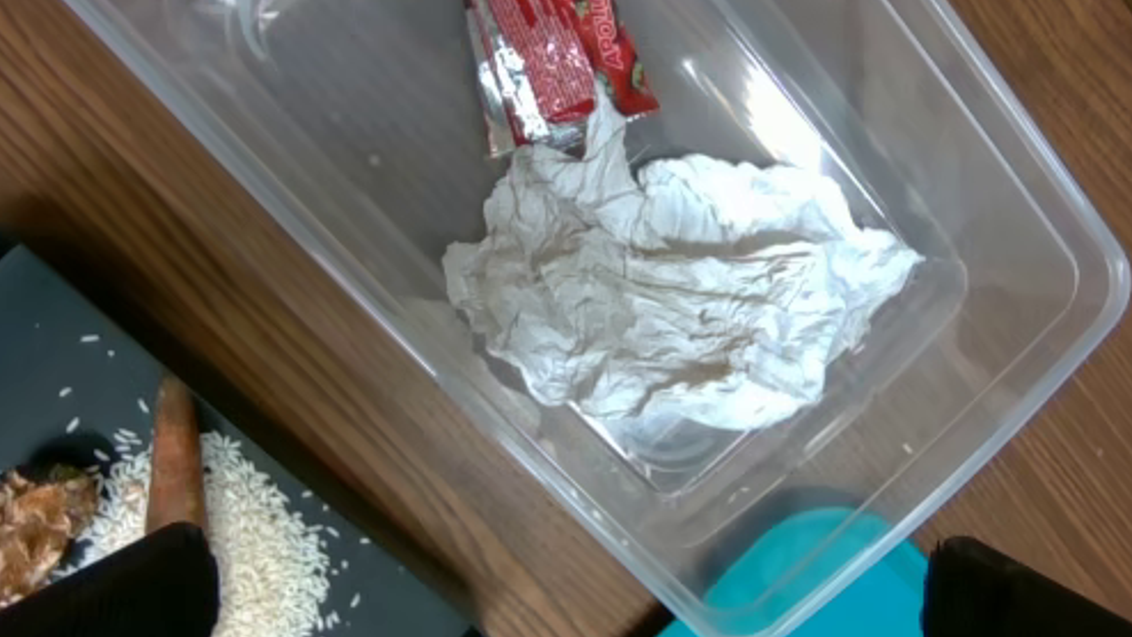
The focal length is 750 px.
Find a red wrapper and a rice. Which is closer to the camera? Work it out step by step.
Red wrapper: pixel (553, 44), depth ≈ 27.0 cm
Rice: pixel (266, 548), depth ≈ 31.7 cm
Compare the depths: 27.0 < 31.7
Closer: red wrapper
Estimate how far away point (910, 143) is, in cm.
32.3
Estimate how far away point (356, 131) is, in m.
0.299
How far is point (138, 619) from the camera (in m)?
0.079
